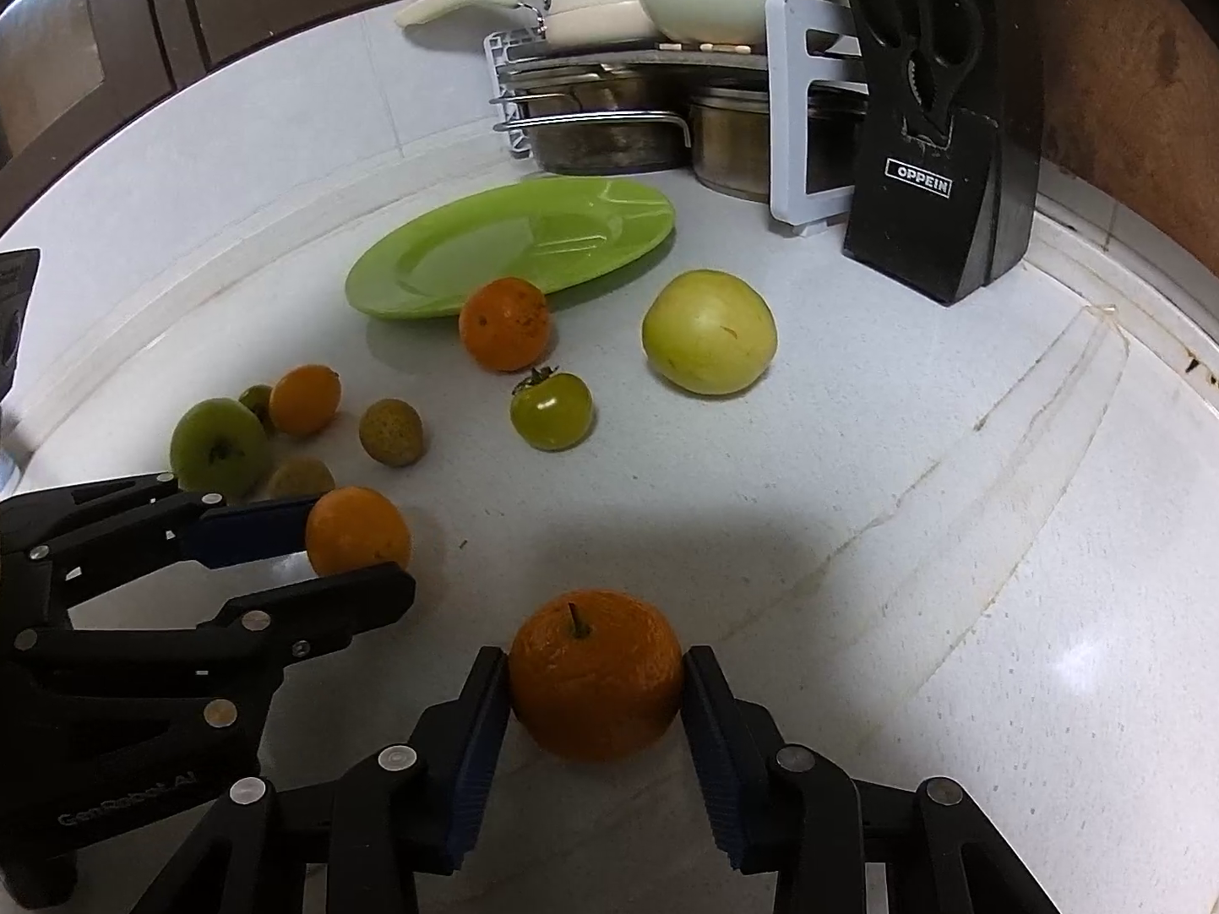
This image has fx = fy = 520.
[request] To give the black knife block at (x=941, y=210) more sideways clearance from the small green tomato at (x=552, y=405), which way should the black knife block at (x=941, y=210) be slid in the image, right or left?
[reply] Right.
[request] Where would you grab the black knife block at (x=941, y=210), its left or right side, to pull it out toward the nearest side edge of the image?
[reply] Right.
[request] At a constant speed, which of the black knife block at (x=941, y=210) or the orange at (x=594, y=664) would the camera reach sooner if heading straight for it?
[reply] The orange.
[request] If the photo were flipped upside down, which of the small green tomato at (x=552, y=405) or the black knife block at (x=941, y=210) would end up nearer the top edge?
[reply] The small green tomato.
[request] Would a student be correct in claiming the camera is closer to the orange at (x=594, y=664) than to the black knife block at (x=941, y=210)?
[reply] Yes.
